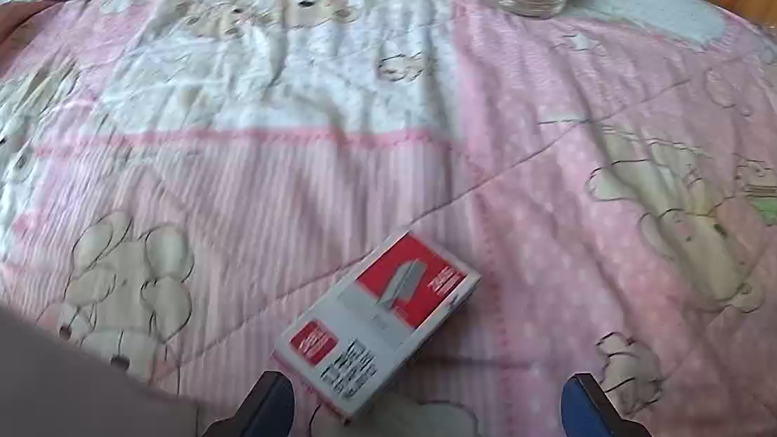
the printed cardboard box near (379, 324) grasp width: 1.6 inches
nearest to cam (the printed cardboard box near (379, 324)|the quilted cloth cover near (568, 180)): The printed cardboard box
